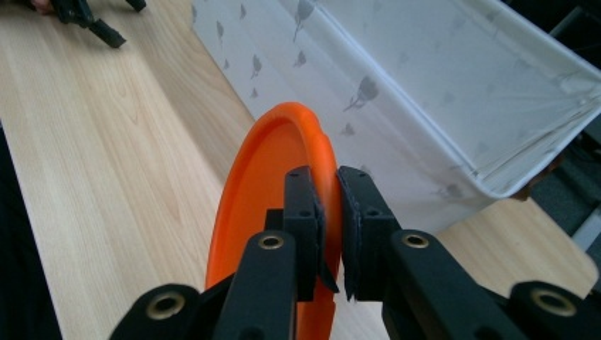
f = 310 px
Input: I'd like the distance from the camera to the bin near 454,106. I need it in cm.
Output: Approx. 47.4 cm.
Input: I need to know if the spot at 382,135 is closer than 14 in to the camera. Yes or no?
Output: Yes.
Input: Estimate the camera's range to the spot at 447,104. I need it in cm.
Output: Approx. 48.0 cm.
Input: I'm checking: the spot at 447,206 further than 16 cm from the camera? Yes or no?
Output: Yes.
